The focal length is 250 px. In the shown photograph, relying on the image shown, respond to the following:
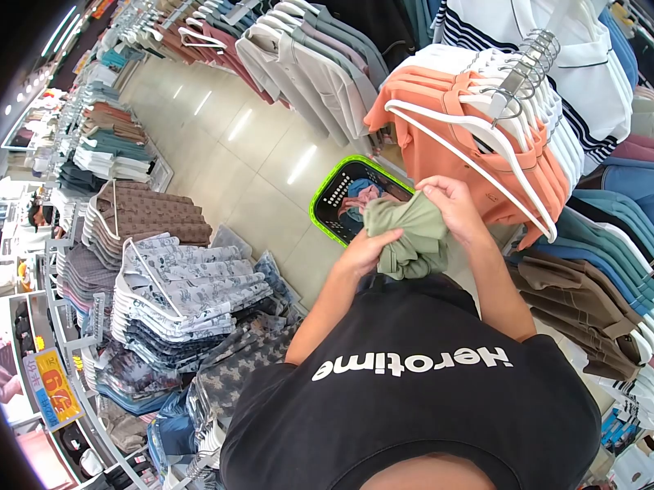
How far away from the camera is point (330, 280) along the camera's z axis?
43.9cm

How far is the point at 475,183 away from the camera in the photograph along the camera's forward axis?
0.51m

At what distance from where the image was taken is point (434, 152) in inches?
22.57

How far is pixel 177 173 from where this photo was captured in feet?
7.47

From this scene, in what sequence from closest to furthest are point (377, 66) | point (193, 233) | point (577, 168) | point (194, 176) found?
point (577, 168)
point (377, 66)
point (193, 233)
point (194, 176)

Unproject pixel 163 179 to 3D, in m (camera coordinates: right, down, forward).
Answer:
(-1.760, -0.713, 2.182)

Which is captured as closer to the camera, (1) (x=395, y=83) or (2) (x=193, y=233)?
(1) (x=395, y=83)

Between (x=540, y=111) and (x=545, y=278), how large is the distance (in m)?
0.42

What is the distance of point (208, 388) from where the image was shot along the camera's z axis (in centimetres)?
54.4

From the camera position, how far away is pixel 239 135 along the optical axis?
6.133 ft

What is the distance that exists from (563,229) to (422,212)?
1.340ft

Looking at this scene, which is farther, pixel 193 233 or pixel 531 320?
pixel 193 233

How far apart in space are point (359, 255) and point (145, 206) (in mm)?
1266

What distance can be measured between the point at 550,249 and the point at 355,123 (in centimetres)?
62.2

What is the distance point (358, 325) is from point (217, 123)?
2.46 meters

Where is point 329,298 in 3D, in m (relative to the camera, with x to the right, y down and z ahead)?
(0.003, 0.093, 0.432)

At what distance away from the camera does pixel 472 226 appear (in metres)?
0.34

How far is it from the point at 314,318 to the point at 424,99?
442 mm

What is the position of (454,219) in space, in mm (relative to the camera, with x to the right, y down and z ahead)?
(195, -42, 348)

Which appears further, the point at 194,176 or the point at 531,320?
the point at 194,176

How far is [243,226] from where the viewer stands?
1811 millimetres

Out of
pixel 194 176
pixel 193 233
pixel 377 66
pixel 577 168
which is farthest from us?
pixel 194 176

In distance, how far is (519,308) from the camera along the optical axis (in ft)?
1.03
